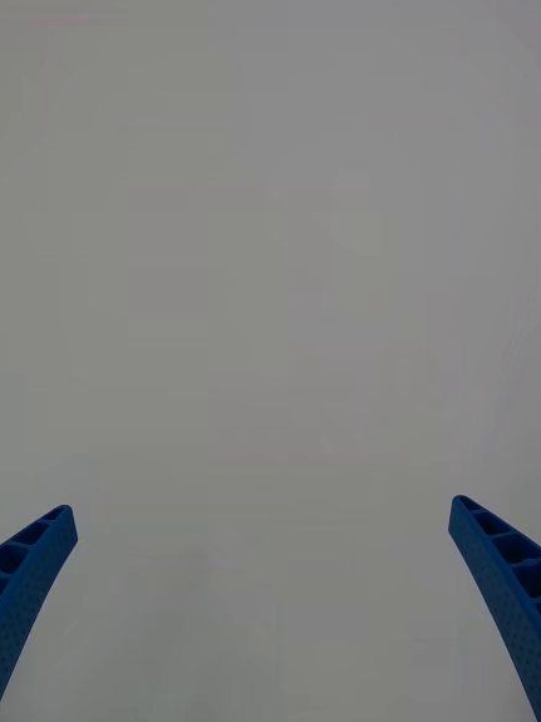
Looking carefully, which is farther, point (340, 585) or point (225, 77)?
point (225, 77)

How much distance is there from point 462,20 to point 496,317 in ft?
0.819

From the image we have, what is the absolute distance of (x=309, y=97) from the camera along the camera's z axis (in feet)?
1.161

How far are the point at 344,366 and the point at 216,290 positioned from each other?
9.3cm

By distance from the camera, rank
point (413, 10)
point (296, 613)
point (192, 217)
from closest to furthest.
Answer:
point (296, 613) → point (192, 217) → point (413, 10)

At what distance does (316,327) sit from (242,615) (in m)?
0.174

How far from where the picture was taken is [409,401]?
0.314 meters

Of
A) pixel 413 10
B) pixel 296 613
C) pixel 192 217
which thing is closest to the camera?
pixel 296 613

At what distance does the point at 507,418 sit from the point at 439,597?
0.126m

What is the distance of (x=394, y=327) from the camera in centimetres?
32.2

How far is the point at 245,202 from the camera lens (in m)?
0.326

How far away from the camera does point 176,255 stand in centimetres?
30.9

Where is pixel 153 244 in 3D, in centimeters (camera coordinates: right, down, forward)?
(-7.3, -7.3, 30.9)

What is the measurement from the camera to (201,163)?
12.89 inches

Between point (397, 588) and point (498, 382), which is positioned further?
point (498, 382)

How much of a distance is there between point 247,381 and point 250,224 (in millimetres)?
104

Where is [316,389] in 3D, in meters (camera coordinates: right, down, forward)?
(0.029, 0.018, 0.304)

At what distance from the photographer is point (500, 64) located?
0.403 m

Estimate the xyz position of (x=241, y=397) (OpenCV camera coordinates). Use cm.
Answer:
(-1.7, 2.2, 29.5)

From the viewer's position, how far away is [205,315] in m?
0.303

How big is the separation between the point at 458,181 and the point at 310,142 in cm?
11.2

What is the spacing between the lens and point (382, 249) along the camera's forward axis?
13.16 inches

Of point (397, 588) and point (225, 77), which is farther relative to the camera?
point (225, 77)
